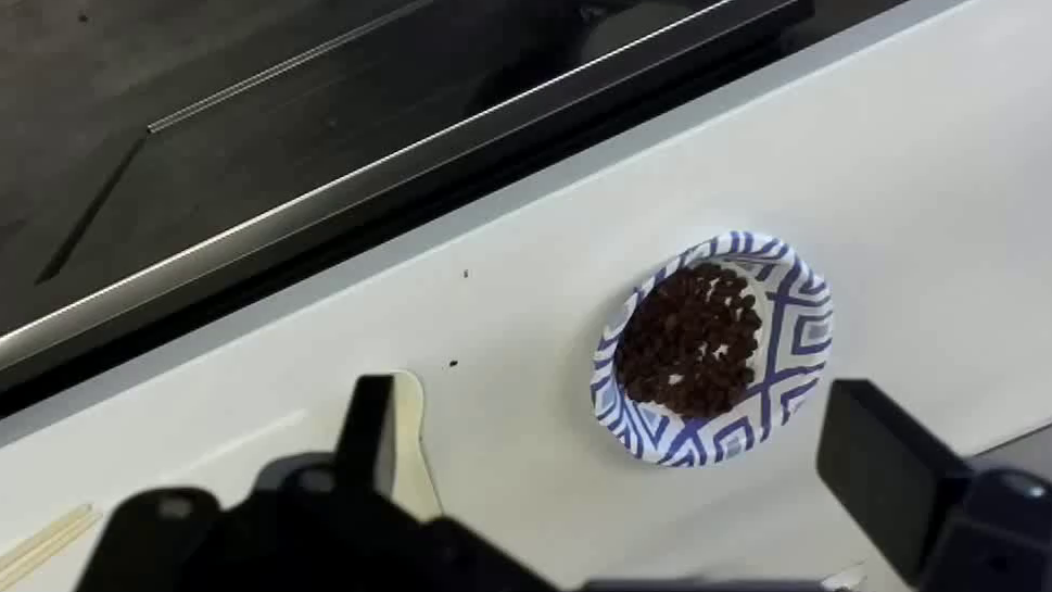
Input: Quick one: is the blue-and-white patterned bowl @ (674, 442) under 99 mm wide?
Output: no
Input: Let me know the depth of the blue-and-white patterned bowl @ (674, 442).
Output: Approximately 48.8 cm.
